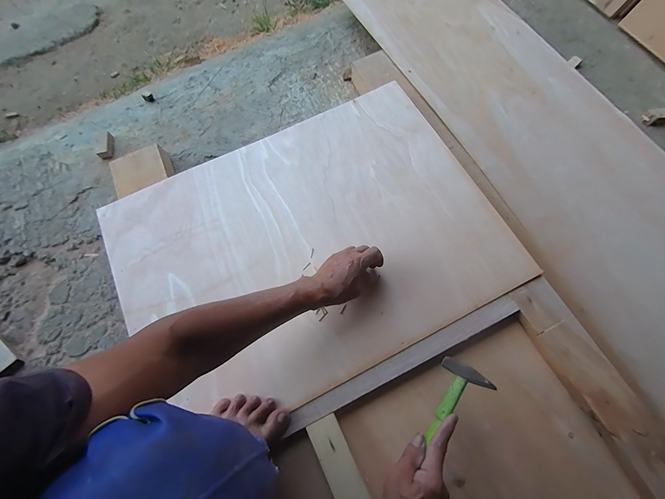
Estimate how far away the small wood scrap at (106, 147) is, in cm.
80.5
